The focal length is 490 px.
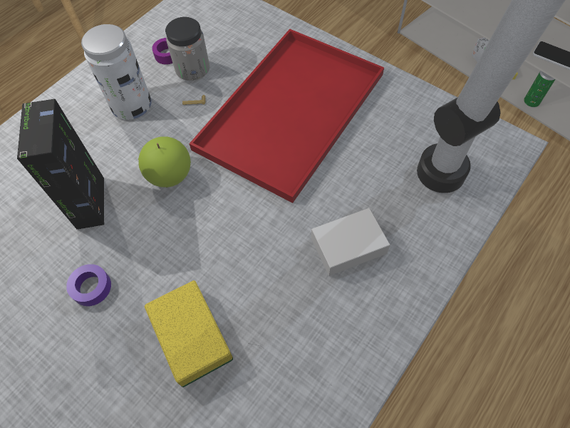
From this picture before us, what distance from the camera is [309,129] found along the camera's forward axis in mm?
819

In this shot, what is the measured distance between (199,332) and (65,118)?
33.2 centimetres

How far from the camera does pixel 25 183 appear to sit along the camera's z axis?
781 mm

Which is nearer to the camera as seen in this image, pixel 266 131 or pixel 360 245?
pixel 360 245

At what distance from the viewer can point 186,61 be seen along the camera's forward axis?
0.835 m

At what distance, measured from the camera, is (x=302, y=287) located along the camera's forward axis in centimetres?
68.7

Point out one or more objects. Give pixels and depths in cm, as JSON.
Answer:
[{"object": "jar", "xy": [187, 48], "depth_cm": 81.4}, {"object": "box", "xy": [60, 163], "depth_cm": 60.6}, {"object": "tray", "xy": [288, 113], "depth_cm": 83.6}]

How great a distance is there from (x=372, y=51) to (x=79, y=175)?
1403 millimetres

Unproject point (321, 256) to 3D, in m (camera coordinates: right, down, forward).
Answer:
(0.052, 0.060, 0.695)

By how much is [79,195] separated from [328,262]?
1.142 feet

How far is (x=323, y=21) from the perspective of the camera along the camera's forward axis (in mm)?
1895

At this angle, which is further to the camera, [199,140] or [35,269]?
[199,140]

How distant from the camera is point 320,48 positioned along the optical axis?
0.907m

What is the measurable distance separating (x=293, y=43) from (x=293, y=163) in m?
0.271

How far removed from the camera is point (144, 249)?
721 millimetres

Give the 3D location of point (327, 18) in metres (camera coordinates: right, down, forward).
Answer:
(0.163, -0.752, 1.903)

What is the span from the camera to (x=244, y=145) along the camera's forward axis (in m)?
0.806

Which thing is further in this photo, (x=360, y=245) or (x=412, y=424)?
(x=412, y=424)
